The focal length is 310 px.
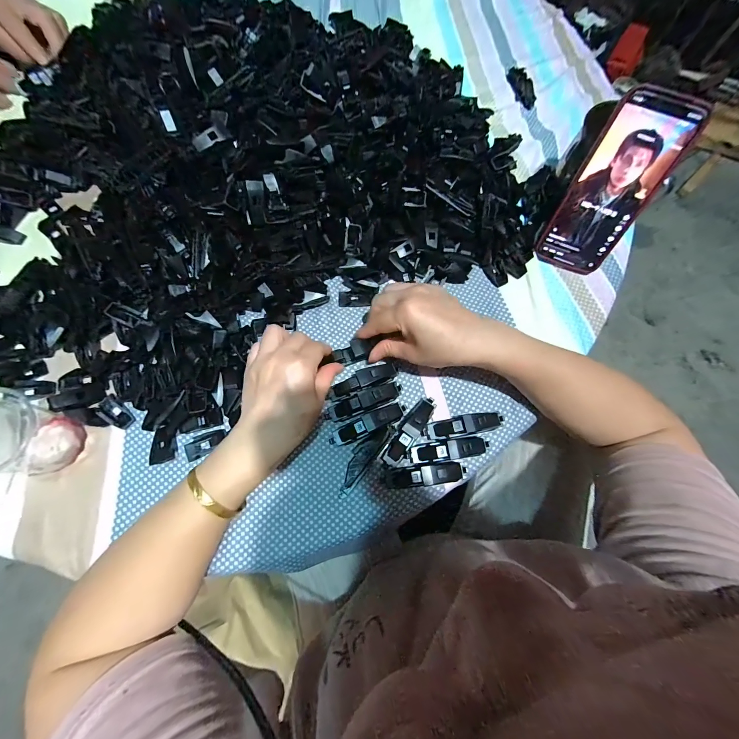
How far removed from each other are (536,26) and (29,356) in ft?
2.877

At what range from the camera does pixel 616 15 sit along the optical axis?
1.470 metres

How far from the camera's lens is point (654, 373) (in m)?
1.271

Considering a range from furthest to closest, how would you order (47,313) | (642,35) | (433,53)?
(642,35)
(433,53)
(47,313)

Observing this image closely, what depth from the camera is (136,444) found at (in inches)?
12.29

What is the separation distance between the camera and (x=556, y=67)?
0.491m

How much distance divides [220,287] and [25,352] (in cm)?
21.9

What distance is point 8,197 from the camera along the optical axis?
1.275 ft

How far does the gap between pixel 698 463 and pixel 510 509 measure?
213mm

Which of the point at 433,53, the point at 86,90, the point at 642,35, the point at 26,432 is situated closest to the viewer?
the point at 26,432

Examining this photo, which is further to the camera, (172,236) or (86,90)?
(86,90)

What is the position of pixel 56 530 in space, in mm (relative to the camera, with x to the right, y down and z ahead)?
(-284, 146, 284)

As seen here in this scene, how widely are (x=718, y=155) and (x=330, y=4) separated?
208.5 cm

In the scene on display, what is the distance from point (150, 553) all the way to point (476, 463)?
0.966 feet

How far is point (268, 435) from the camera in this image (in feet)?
0.829

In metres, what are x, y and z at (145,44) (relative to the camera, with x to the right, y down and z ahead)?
(-0.269, -0.390, 0.377)

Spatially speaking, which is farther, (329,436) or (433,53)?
(433,53)

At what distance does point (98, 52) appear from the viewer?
403 millimetres

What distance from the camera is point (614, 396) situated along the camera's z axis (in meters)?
0.297

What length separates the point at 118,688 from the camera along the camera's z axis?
0.660 feet

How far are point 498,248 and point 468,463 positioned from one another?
0.248 metres

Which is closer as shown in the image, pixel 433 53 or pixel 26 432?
pixel 26 432

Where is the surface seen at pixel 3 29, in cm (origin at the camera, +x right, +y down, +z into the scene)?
(-50.9, -47.1, 43.5)
